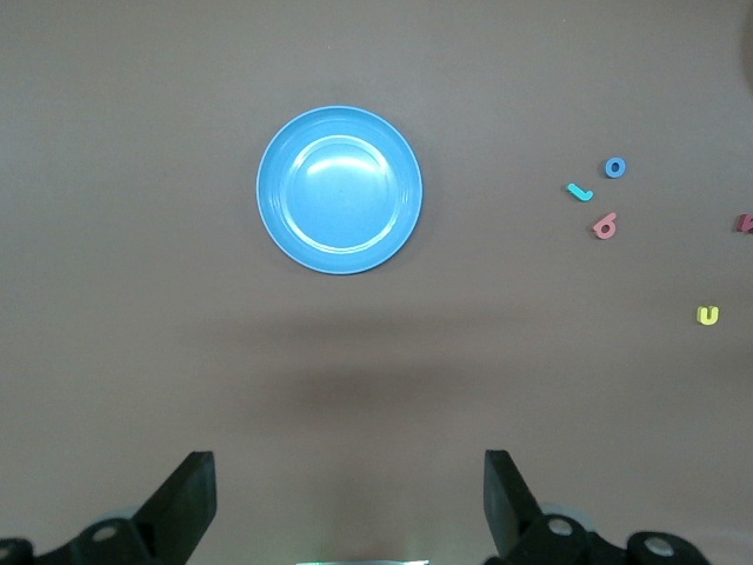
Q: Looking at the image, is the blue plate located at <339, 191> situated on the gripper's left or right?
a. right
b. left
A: b. left
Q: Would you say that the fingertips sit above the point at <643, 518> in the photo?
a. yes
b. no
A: a. yes
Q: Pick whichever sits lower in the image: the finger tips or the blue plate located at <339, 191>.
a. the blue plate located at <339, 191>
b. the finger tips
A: b. the finger tips
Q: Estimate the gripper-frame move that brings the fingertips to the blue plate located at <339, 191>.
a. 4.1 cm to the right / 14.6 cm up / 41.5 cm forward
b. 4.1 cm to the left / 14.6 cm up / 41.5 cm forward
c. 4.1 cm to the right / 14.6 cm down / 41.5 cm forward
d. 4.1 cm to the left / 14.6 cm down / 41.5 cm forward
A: b. 4.1 cm to the left / 14.6 cm up / 41.5 cm forward
